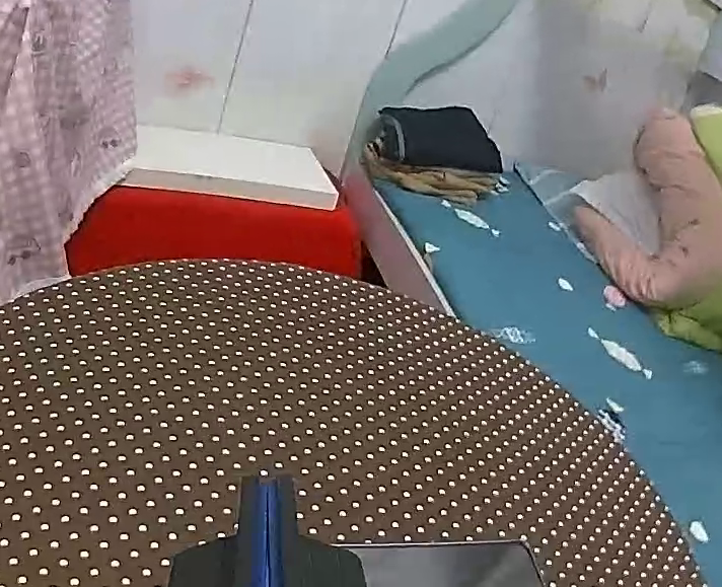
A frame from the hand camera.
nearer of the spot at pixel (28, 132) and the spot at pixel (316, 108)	the spot at pixel (28, 132)
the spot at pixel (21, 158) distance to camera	80.4 centimeters
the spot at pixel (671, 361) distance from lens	133.8 centimeters
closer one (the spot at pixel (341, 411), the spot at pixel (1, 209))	the spot at pixel (341, 411)
